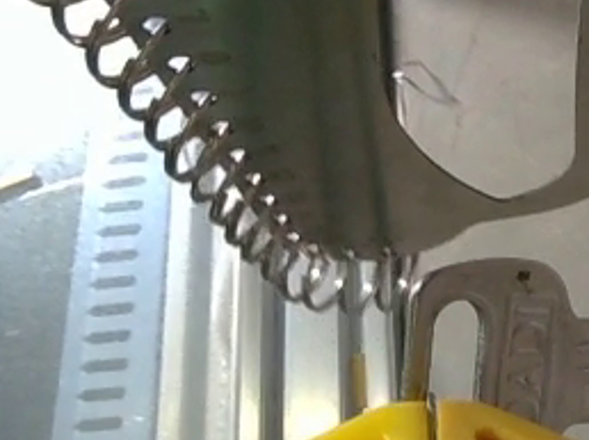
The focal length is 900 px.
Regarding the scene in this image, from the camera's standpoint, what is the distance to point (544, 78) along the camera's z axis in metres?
0.35

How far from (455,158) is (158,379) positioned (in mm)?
141

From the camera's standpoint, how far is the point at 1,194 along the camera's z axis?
0.41 metres

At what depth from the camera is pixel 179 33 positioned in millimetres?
125

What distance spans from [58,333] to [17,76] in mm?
129

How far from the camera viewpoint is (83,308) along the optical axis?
14.76 inches

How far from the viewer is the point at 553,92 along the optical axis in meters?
0.35

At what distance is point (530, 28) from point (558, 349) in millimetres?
290

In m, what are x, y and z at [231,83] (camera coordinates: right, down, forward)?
(-0.009, -0.020, 0.134)

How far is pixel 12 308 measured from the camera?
38.3 centimetres

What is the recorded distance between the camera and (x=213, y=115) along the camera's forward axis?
139mm

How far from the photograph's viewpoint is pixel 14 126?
0.42 m

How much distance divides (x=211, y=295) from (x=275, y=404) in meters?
0.05

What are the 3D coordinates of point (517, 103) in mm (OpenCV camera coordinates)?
(90, -47, 353)

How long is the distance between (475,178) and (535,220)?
2.9cm

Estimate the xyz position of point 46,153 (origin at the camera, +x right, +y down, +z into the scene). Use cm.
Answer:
(-10.6, -3.0, 40.8)

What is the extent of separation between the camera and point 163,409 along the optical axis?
0.35 m

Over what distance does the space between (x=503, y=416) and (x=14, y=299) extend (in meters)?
0.33
